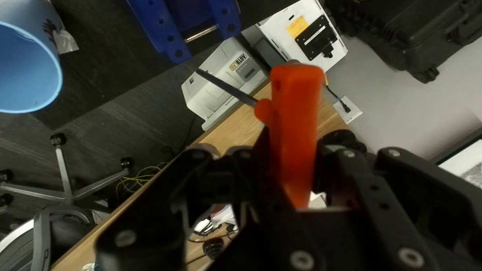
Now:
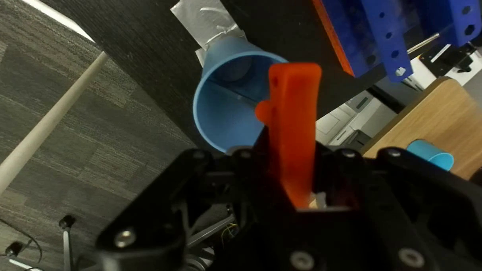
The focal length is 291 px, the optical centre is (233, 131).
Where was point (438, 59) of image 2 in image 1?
[310, 42]
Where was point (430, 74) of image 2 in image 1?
[302, 54]
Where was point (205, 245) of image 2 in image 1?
[98, 197]
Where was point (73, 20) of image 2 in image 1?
out of view
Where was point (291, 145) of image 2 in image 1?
moved
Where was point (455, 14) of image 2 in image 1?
[215, 12]
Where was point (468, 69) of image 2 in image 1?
[330, 55]
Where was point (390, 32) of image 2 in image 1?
[161, 19]
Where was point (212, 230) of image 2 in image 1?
[104, 182]
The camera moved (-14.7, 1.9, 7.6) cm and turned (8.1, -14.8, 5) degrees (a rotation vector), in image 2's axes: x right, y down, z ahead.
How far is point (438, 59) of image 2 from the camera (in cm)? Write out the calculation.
In image 1: (310, 42)
Lens distortion: small
Corrected for the turn = (310, 42) rotated by (-8.1, 14.8, -5) degrees = (387, 69)
Shift in x = 387 - 438 = -51 px
Pixels from centre = 387 - 233 = 154 px
Depth = (focal length × move right - pixels from centre × move ahead) / shift = (291 × (-14.7) - 154 × 7.6) / (-51) = (-4277.7 - 1170.4) / (-51) = -5448.1 / (-51) = 106.8 cm
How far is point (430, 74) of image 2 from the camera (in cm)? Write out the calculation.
In image 1: (302, 54)
Lens distortion: small
Corrected for the turn = (302, 54) rotated by (-8.1, 14.8, -5) degrees = (379, 82)
Shift in x = 379 - 430 = -51 px
Pixels from centre = 379 - 233 = 146 px
Depth = (focal length × move right - pixels from centre × move ahead) / shift = (291 × (-14.7) - 146 × 7.6) / (-51) = (-4277.7 - 1109.6) / (-51) = -5387.3 / (-51) = 105.6 cm
